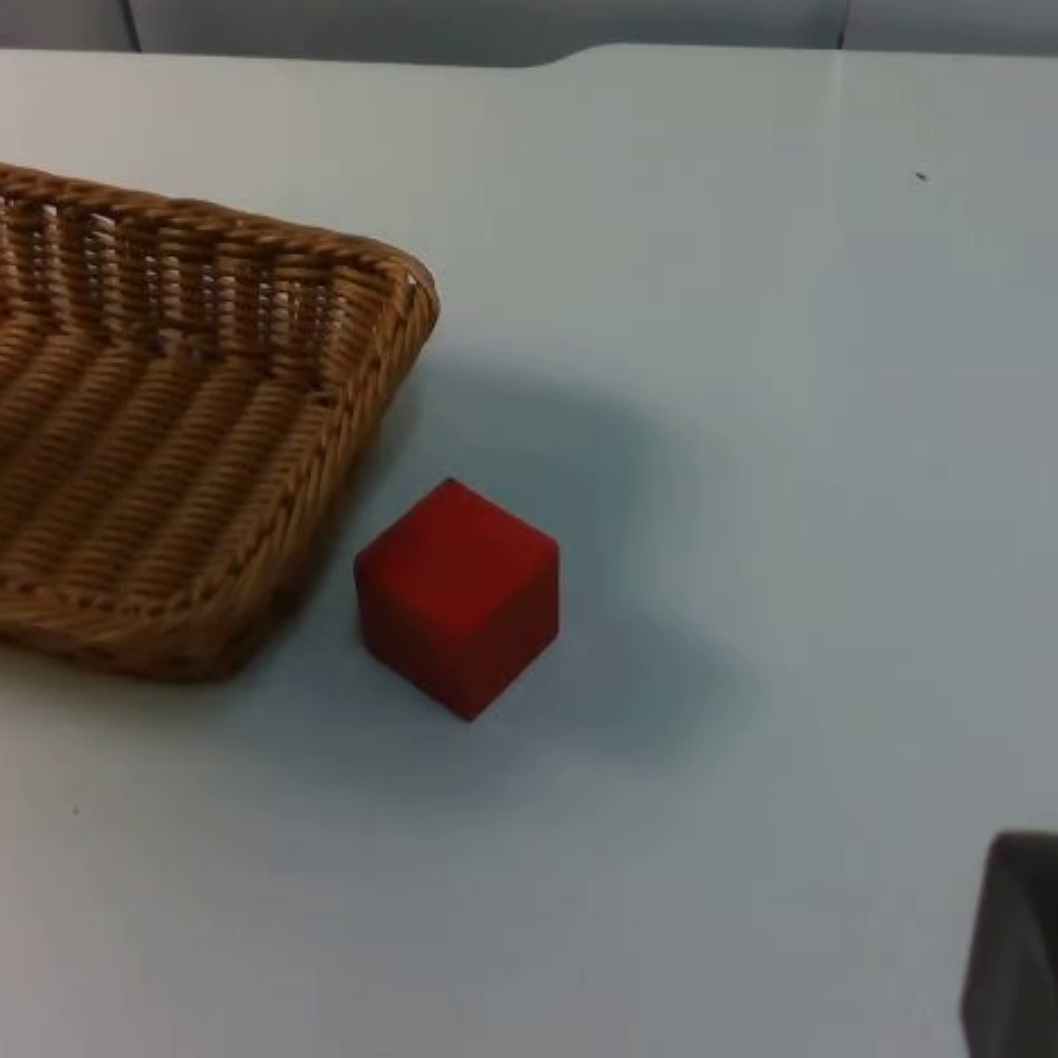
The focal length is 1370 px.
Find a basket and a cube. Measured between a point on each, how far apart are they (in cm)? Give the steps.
Basket: pixel (106, 428), depth ~ 54.0 cm
Cube: pixel (460, 597), depth ~ 43.1 cm
Gap across the image ~ 15.9 cm
Depth gap = 54.0 - 43.1 = 10.9 cm
Distance = sqrt(gap across the image**2 + depth gap**2) = sqrt(15.9**2 + 10.9**2) = 19.3 cm
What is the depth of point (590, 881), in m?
0.417
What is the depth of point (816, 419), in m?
0.551
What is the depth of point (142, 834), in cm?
42.9
